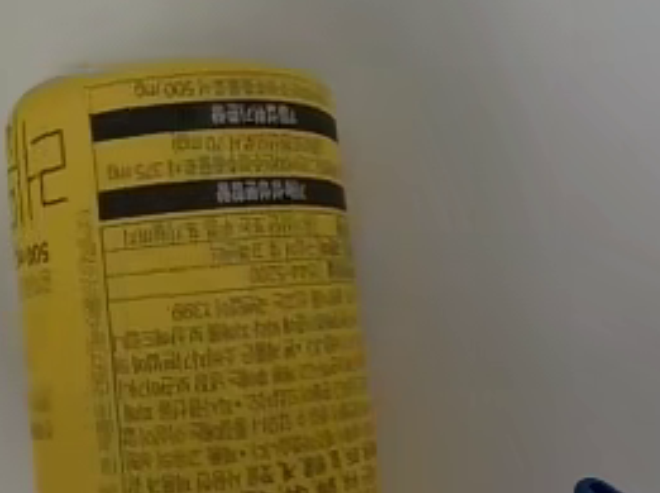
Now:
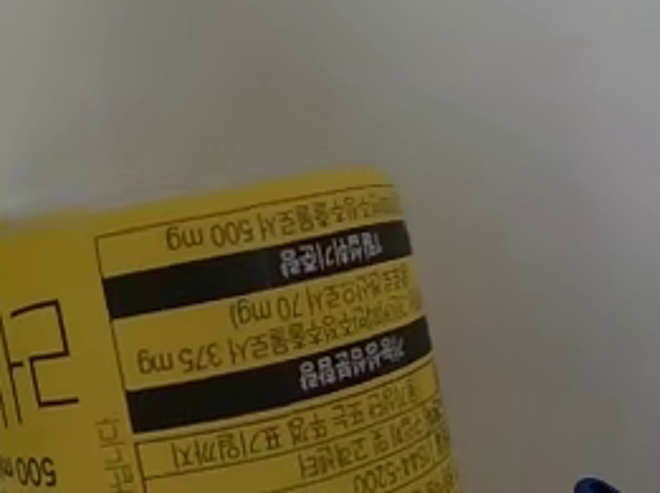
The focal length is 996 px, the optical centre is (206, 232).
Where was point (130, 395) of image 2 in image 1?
[100, 194]
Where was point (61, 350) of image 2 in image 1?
[60, 164]
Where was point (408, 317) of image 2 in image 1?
[313, 173]
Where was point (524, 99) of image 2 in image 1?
[457, 52]
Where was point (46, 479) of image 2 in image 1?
[43, 257]
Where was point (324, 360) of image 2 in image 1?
[237, 184]
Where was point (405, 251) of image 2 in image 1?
[323, 132]
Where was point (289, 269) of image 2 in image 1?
[218, 118]
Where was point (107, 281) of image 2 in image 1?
[92, 116]
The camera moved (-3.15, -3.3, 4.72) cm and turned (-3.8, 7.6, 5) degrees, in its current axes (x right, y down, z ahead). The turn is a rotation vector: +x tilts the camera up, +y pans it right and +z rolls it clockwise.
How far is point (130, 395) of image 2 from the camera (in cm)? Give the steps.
In image 1: (100, 194)
Lens distortion: small
Corrected for the turn = (100, 194) rotated by (3.8, -7.6, -5) degrees = (-43, 141)
Disparity in y = 141 - 395 = -254 px
Pixels from centre = 141 - 232 = -91 px
Depth = (focal length * move down - pixels from centre * move ahead) / disparity = (996 * (-3.3) - (-91) * 4.72) / (-254) = (-3286.8 - (-429.52)) / (-254) = -2857.28 / (-254) = 11.2 cm
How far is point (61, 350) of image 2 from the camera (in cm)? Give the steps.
In image 1: (60, 164)
Lens distortion: small
Corrected for the turn = (60, 164) rotated by (3.8, -7.6, -5) degrees = (-88, 114)
Disparity in y = 114 - 350 = -236 px
Pixels from centre = 114 - 232 = -118 px
Depth = (focal length * move down - pixels from centre * move ahead) / disparity = (996 * (-3.3) - (-118) * 4.72) / (-236) = (-3286.8 - (-556.96)) / (-236) = -2729.84 / (-236) = 11.6 cm
